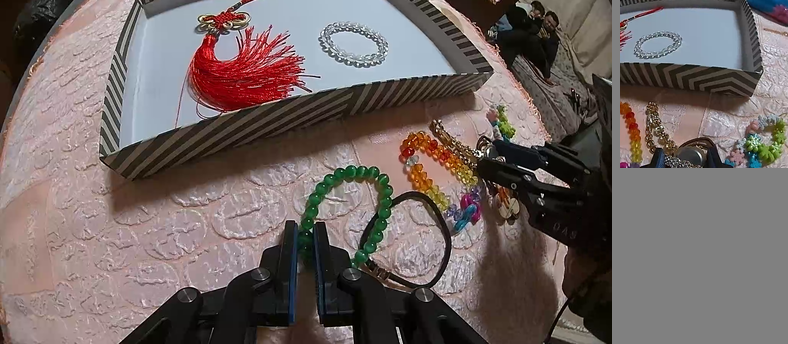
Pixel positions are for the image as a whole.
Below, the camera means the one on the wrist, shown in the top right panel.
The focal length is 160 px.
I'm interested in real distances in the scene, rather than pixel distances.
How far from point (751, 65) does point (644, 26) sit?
197mm

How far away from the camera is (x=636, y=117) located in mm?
139

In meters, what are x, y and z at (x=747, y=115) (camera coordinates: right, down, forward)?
(0.042, 0.029, 0.142)

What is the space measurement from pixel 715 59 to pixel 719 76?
0.193 feet

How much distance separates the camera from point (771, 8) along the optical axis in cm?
27.3

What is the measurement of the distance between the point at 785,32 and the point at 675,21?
0.643 ft

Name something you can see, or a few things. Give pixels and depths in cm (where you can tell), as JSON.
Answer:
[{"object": "rainbow bead bracelet", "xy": [630, 126]}, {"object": "pastel flower bracelet", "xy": [769, 136]}, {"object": "watch", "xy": [690, 155], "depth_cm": 10.7}, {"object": "gold chain", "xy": [656, 128]}]

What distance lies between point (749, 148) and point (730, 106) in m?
0.046

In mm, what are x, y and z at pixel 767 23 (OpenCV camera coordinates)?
(123, -120, 267)

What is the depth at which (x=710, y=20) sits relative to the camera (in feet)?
0.841

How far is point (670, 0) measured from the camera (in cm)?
29.3

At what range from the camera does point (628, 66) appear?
0.450 ft

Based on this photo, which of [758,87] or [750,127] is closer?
[750,127]

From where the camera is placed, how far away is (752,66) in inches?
6.11

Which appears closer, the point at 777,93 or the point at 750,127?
the point at 750,127

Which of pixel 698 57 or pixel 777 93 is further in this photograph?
pixel 698 57

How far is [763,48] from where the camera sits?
0.213m

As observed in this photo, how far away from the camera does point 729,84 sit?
14.0 cm
